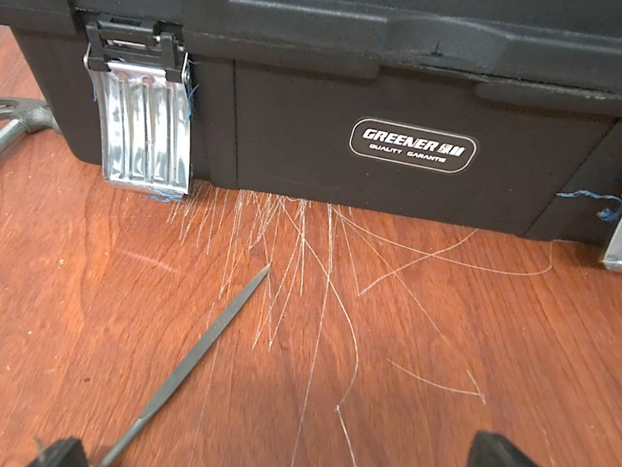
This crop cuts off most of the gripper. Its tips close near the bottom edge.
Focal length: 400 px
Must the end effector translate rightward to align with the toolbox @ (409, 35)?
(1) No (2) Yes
2
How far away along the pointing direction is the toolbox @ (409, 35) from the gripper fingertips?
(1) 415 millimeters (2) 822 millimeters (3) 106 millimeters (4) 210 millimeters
3
